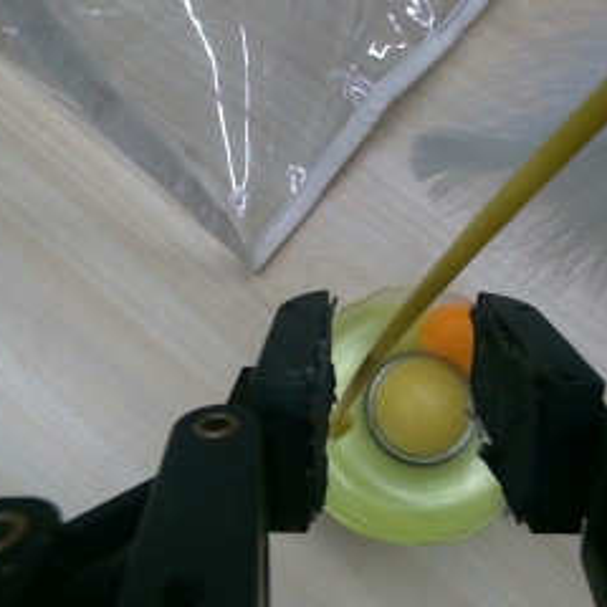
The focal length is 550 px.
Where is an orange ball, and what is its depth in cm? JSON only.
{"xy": [448, 335], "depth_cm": 18.0}
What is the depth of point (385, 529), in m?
0.174
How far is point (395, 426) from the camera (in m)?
0.173
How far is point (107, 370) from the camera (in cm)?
23.2
